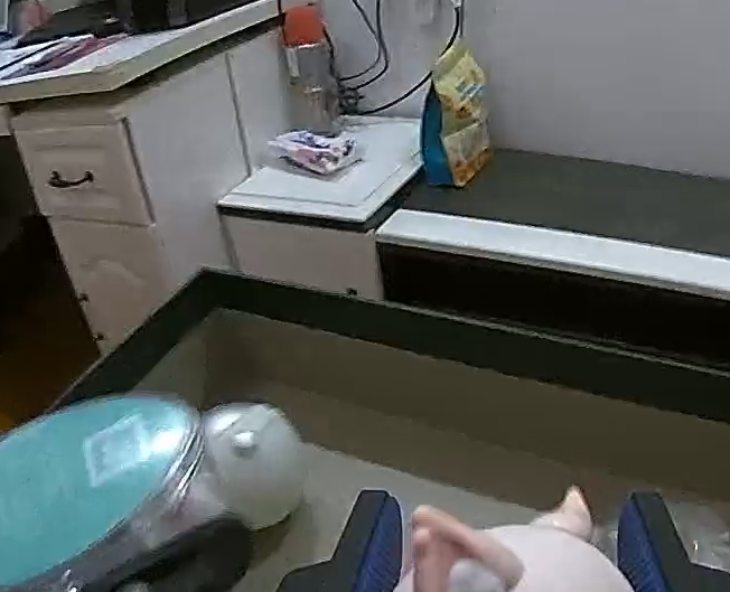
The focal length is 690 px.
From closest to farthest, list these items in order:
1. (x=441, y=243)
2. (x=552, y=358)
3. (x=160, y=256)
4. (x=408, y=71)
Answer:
(x=552, y=358), (x=441, y=243), (x=160, y=256), (x=408, y=71)

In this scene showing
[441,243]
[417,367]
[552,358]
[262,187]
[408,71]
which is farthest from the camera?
[408,71]

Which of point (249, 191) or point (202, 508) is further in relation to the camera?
point (249, 191)

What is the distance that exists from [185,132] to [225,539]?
3.281ft

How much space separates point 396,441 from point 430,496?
26 millimetres

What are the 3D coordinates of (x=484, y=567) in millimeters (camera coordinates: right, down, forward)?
(15, 36, 86)

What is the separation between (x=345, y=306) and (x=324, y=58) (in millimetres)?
1092

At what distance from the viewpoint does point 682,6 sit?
37.64 inches

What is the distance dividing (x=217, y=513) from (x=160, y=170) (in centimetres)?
95.6

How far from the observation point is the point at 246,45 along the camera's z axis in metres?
1.136

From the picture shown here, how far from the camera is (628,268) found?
87.4 centimetres

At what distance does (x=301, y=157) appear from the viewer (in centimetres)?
117.4

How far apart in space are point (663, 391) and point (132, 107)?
3.041 ft

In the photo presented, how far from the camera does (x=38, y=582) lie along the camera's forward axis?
122mm

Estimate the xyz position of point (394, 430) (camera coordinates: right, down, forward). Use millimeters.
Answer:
(10, 49, 248)

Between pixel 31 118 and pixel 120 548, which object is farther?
pixel 31 118

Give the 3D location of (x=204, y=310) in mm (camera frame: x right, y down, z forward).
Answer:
(-65, 5, 273)

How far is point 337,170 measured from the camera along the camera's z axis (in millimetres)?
1150

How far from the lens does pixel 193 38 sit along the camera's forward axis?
1026 mm

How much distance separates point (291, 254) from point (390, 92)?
1.309ft

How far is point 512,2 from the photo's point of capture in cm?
110.0

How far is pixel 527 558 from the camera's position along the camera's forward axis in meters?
0.088

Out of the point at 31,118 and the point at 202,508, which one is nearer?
the point at 202,508
